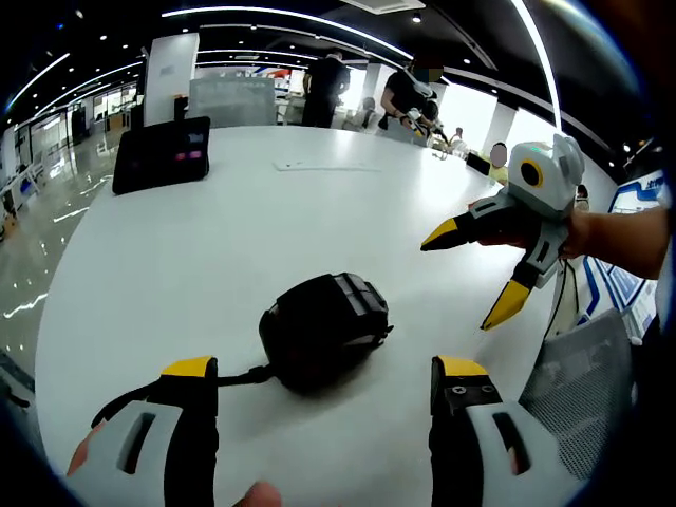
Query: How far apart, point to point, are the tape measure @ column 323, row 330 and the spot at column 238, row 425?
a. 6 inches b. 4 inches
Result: b.
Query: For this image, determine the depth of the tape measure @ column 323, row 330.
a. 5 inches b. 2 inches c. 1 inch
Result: a.
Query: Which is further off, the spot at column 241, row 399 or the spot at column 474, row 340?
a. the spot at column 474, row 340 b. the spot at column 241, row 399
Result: a.
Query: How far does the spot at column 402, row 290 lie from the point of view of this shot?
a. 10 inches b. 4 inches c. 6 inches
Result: a.
